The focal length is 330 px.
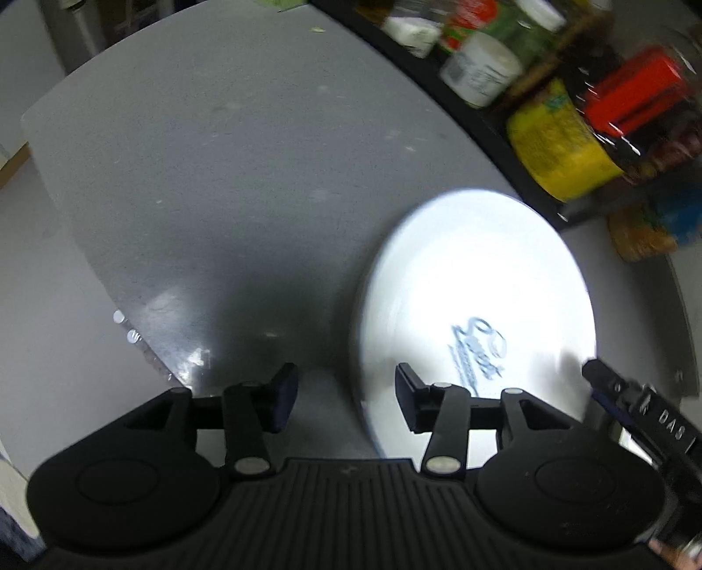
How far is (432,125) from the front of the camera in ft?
0.812

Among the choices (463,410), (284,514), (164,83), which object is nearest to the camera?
(284,514)

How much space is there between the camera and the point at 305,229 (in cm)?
20.0

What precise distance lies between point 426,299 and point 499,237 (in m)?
0.076

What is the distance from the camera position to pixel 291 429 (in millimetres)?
180

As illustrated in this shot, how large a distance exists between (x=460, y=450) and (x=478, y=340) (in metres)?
0.170

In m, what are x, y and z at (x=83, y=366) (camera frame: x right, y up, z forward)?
(-0.163, -0.045, 0.145)

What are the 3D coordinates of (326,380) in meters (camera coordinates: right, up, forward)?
(-0.014, -0.053, 0.190)

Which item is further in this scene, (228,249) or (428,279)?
(428,279)

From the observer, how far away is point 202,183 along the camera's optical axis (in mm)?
184

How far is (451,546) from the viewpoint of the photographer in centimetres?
3.8

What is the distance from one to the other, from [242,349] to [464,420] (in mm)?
136

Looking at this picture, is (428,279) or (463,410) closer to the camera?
(463,410)

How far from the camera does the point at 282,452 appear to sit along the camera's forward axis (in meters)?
0.176

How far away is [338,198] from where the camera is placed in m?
0.210

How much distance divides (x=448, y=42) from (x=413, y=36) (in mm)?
45

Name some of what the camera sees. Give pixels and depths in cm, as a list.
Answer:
- grey countertop (228, 166): 19.1 cm
- white plate (478, 280): 22.2 cm

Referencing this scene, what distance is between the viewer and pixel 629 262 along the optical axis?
0.335m
